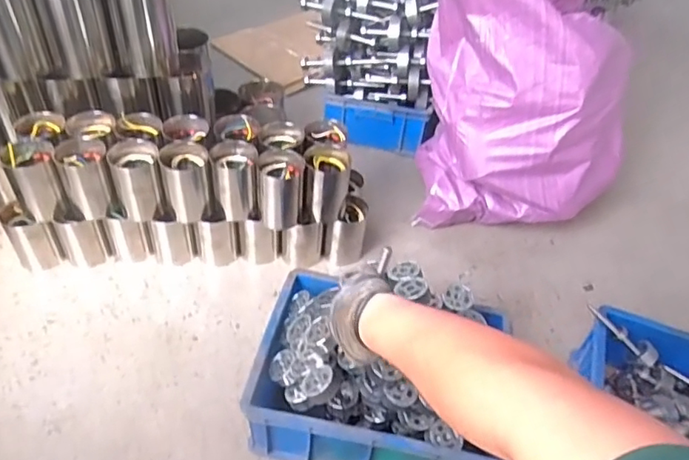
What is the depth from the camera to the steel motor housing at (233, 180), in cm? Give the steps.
Edges: (233, 140), (233, 222)
Actual span across the view ≈ 16.4 cm
Span in the image = 222 − 140 = 82 px
Focal length ≈ 540 px
Depth = focal length × actual span ÷ span in the image = 540 × 16.4 ÷ 82 = 108.0 cm
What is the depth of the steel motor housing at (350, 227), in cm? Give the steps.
Edges: (354, 195), (342, 266)
Actual span across the view ≈ 15.8 cm
Span in the image = √((354 − 342)² + (266 − 195)²) = 72 px
Depth = focal length × actual span ÷ span in the image = 540 × 15.8 ÷ 72 = 118.5 cm
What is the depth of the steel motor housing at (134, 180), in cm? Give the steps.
Edges: (126, 138), (150, 221)
Actual span across the view ≈ 17.0 cm
Span in the image = √((150 − 126)² + (221 − 138)²) = 86 px
Depth = focal length × actual span ÷ span in the image = 540 × 17.0 ÷ 86 = 106.7 cm
